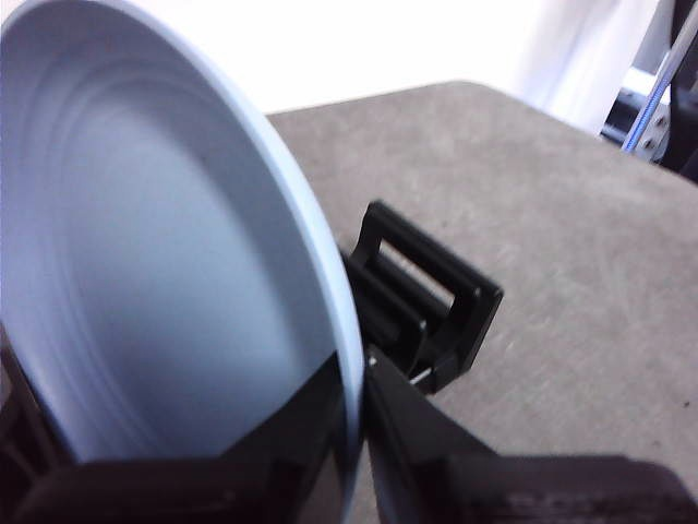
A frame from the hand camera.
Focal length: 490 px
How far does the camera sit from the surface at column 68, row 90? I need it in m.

Estimated at 0.160 m.

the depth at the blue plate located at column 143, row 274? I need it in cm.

It's 17.1 cm away.

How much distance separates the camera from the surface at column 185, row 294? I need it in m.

0.162 m from the camera.

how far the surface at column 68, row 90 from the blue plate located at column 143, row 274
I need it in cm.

About 6.4 cm.

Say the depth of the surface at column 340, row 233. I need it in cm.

Maybe 45.8 cm.

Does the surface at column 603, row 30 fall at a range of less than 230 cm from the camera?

Yep.

